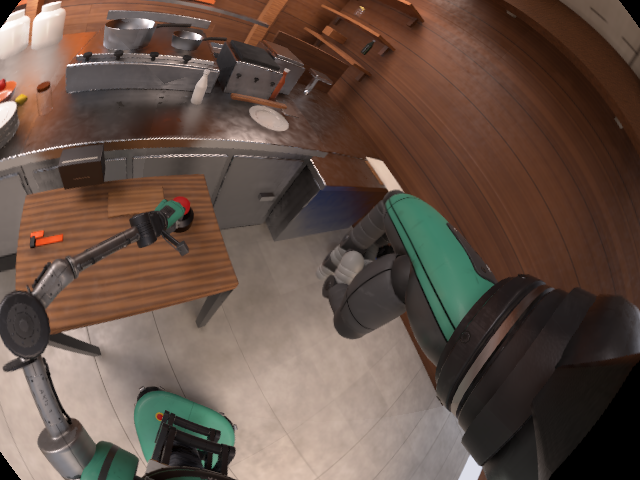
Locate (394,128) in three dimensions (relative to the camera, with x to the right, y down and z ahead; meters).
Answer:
(0.783, -1.171, 2.149)

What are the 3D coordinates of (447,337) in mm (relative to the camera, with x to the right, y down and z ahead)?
(42, 32, 64)

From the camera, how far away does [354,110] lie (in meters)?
2.444

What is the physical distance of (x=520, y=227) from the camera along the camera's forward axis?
1.444 meters

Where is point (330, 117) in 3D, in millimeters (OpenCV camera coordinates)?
(97, -1137, 1939)

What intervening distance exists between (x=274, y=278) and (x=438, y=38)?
2.877 metres

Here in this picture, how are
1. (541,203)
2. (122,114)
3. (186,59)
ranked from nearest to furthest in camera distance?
(122,114)
(186,59)
(541,203)

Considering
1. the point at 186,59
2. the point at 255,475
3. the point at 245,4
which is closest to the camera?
the point at 186,59

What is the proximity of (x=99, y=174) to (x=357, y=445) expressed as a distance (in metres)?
2.327

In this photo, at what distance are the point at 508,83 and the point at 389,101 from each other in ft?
4.221

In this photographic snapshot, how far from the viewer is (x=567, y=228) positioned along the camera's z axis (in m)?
1.111

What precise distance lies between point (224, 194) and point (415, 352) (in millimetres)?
2515

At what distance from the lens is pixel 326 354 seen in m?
1.703

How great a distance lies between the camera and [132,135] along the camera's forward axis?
0.588 meters

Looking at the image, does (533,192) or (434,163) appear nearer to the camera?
(533,192)

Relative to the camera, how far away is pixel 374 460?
1.325m

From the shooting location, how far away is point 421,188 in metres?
2.079

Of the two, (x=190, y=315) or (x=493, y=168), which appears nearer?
(x=190, y=315)

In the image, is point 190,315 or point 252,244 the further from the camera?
point 252,244

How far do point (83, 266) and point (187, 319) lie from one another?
1213 millimetres

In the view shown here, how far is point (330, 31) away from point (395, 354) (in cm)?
385.1

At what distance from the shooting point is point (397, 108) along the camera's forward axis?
2069 millimetres

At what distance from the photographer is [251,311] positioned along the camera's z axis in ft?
5.083
